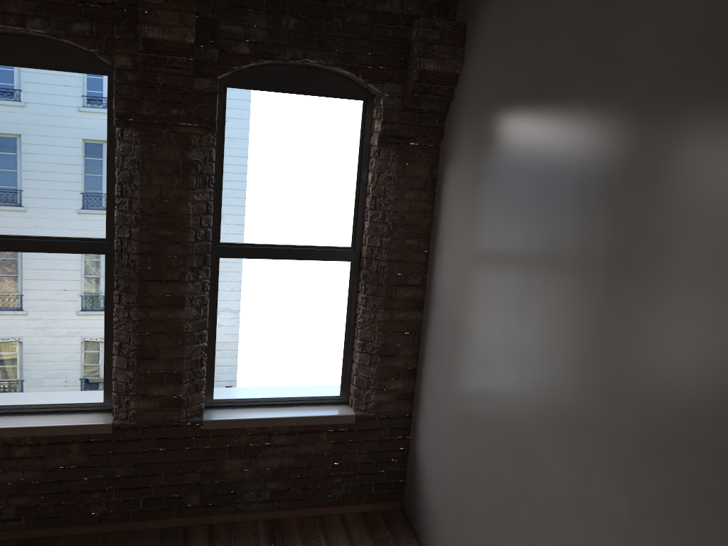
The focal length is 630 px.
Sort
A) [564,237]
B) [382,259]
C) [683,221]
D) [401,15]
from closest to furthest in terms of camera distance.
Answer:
[683,221]
[564,237]
[401,15]
[382,259]

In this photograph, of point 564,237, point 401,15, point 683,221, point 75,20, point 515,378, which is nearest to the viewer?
point 683,221

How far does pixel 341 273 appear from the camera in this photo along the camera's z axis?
403cm

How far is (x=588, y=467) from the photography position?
2.33 metres

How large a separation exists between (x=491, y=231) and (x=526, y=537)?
55.1 inches

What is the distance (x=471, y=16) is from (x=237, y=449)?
2.91m

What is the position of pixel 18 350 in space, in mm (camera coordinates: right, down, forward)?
(-1994, 617, 3631)

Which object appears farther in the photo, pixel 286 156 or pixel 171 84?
pixel 286 156

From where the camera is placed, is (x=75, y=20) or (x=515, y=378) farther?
(x=75, y=20)

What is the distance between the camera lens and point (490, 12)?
325 cm

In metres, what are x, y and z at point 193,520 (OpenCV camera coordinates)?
(-1.05, 1.72, 3.90)

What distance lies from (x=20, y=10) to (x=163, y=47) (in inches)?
27.9

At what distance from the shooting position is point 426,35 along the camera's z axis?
3.48 metres

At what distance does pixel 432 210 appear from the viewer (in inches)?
154

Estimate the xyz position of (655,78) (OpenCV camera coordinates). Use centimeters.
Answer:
(95, -54, 206)

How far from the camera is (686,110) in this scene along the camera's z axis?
6.30 feet

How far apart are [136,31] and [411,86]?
151 centimetres

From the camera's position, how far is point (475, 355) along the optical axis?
3272 millimetres

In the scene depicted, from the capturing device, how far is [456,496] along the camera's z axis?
3.45 metres

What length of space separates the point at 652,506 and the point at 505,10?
2.27 m

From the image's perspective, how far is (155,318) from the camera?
3.62m

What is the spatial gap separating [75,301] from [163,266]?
1.92 feet

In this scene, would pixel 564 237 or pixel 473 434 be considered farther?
pixel 473 434
